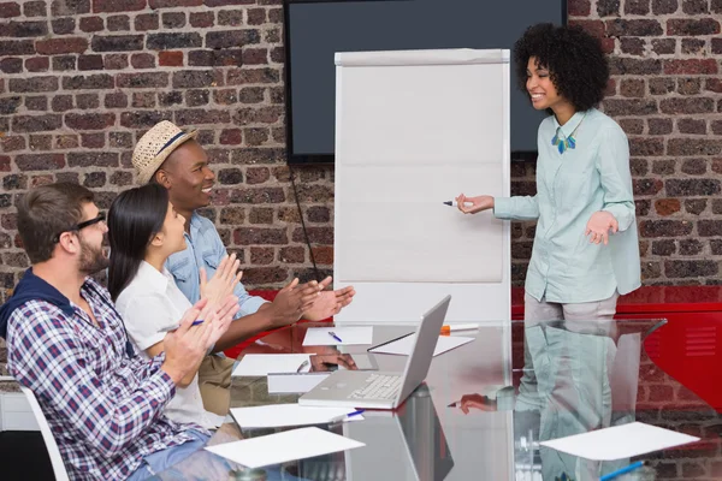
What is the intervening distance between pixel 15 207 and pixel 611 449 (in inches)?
131

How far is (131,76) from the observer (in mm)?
4141

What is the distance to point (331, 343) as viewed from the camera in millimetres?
2736

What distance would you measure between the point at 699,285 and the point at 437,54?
1596 mm

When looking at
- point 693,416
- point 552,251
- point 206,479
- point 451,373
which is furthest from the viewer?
point 552,251

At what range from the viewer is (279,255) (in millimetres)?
4164

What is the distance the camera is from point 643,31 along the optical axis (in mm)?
3963

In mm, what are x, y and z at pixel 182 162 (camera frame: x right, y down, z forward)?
(-634, -276, 3213)

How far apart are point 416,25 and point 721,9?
1335mm

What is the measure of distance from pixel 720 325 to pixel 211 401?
6.97 feet

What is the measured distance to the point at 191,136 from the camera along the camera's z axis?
330 centimetres

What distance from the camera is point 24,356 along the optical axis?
6.13ft

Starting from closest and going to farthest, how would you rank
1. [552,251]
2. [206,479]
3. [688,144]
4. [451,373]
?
[206,479]
[451,373]
[552,251]
[688,144]

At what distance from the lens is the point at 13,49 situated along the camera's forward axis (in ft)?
13.7

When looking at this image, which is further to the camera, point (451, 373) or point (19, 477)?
point (19, 477)

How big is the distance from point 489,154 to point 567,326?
37.8 inches

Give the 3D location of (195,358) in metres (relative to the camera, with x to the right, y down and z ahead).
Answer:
(-0.39, 0.28, 2.12)

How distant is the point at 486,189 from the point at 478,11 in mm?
848

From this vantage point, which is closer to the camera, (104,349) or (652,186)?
(104,349)

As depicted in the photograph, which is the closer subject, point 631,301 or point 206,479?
point 206,479

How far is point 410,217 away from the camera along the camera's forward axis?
3717mm

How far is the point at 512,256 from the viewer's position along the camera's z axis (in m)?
4.09

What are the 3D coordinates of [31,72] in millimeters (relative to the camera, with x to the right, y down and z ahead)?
(-1519, -775, 4176)
